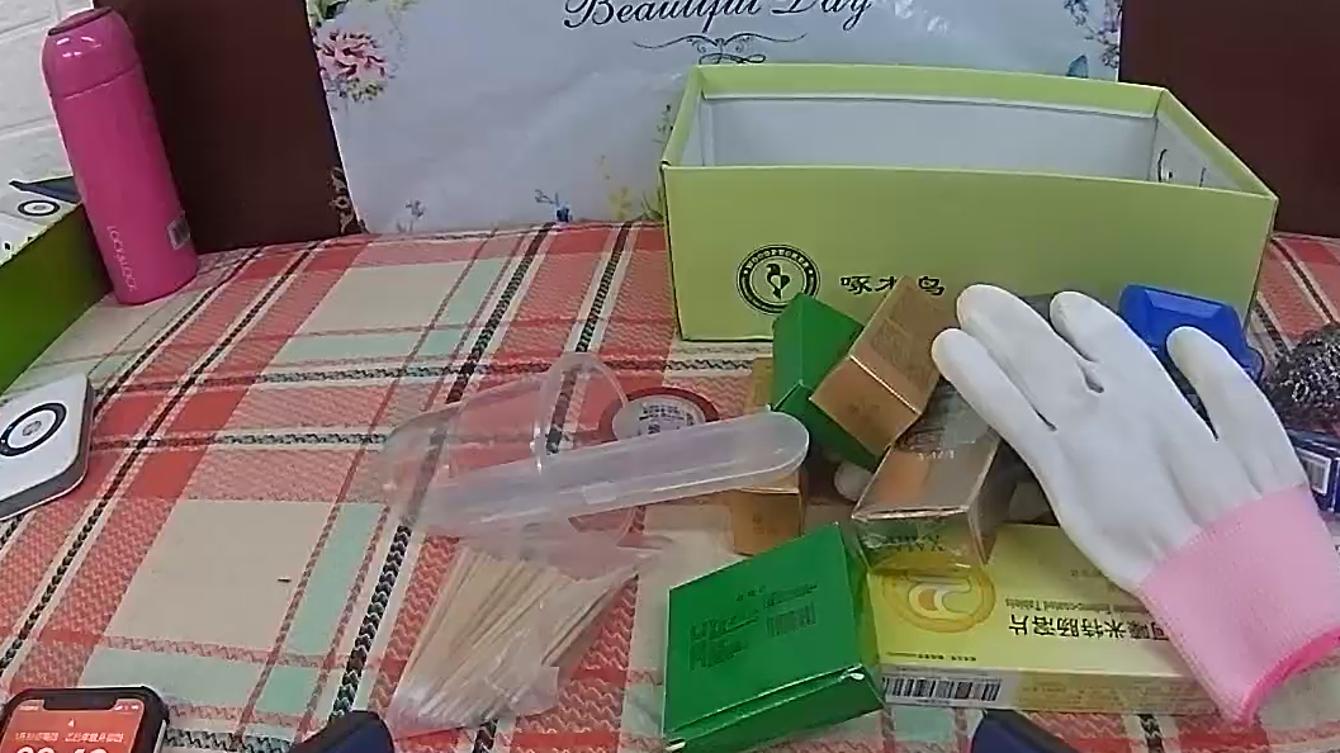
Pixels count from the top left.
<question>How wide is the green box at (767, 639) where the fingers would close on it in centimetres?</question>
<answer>6.3 cm</answer>
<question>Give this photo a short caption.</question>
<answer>A cluttered tabletop with small cartons, a glove and toothpicks in front of an empty box.</answer>
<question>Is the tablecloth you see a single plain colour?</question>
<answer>No, it's plaid.</answer>
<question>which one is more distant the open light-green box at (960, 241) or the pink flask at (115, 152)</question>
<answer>the pink flask</answer>
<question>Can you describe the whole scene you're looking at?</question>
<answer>I'm looking at a table covered with a plaid cloth, with a pile of household items on the right side. There are small cartons, a work glove, a bag of thin wooden sticks and a clear plastic item, with a large open box behind them. A bottle stands at the back left, and a phone lies near the front left corner.</answer>
